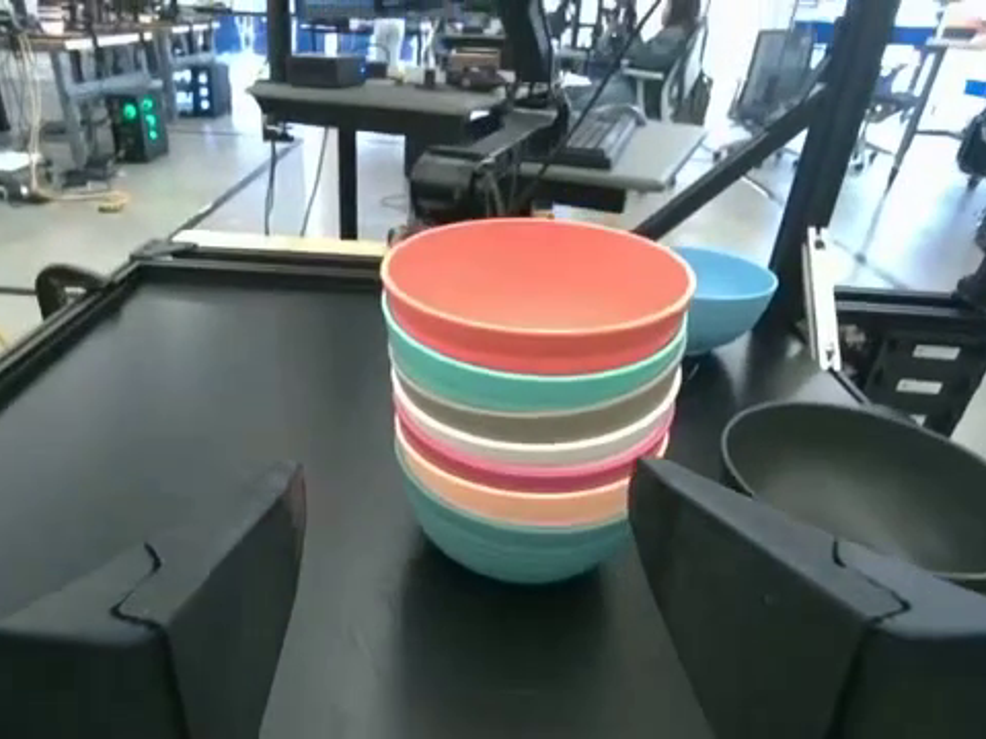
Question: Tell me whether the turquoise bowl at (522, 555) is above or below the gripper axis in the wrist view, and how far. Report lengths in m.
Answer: down: 0.147 m

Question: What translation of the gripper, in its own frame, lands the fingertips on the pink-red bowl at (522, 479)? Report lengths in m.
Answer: right: 0.041 m, then down: 0.096 m, then forward: 0.179 m

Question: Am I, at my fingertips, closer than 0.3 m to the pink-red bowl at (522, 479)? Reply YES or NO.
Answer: YES

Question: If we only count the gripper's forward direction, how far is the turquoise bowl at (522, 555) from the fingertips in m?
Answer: about 0.193 m

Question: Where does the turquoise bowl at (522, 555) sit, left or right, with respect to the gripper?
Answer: right

